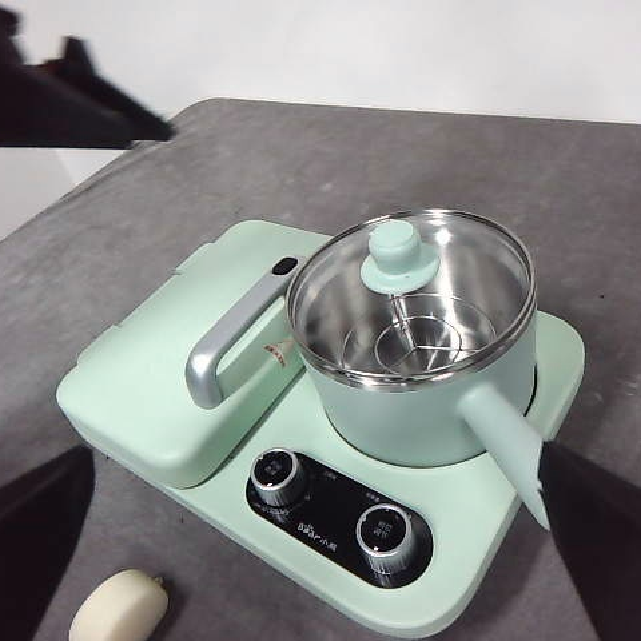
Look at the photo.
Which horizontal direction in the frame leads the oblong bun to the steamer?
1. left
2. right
2. right
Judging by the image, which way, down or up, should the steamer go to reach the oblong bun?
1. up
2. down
2. down
